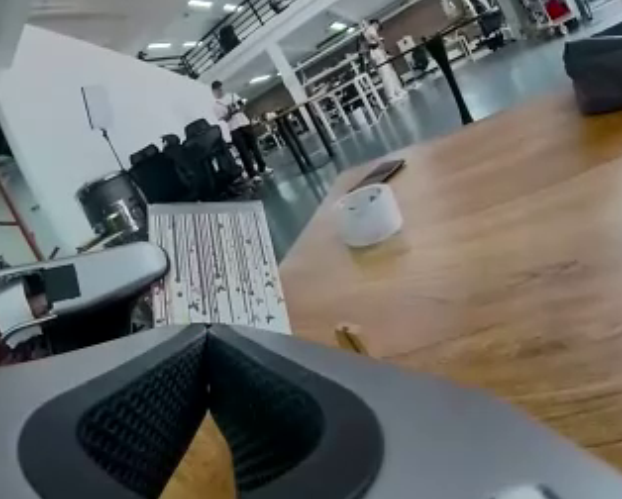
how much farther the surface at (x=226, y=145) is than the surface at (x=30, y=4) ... 2.397 m
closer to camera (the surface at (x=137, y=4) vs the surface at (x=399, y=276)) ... the surface at (x=399, y=276)
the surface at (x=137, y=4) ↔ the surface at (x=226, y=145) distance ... 5.464 m
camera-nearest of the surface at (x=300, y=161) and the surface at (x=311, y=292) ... the surface at (x=311, y=292)
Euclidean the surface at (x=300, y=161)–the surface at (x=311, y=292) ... 3.123 m
